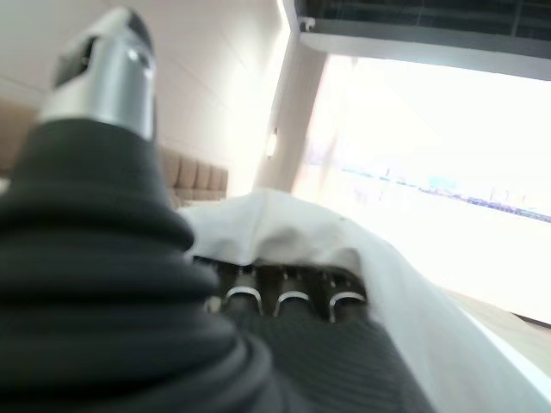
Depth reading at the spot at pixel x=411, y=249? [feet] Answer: 9.7 feet
